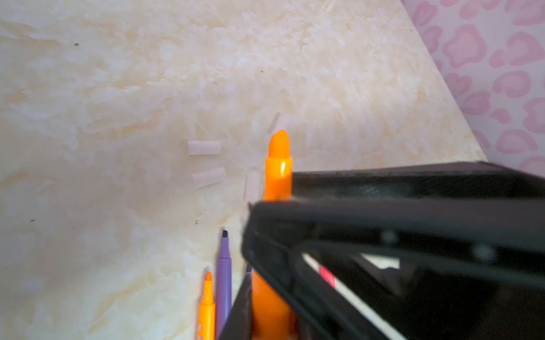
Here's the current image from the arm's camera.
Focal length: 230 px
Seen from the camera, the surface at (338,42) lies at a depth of forty-one centimetres.
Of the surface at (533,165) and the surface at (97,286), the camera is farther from the surface at (533,165).
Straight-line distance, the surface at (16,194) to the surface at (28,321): ten centimetres.
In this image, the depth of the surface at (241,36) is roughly thirty-three centimetres.
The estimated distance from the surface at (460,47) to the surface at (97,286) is seventy-eight centimetres.
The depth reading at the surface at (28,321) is eighteen centimetres.
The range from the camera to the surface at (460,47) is fifty-three centimetres.
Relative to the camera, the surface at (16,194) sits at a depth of nineteen centimetres.
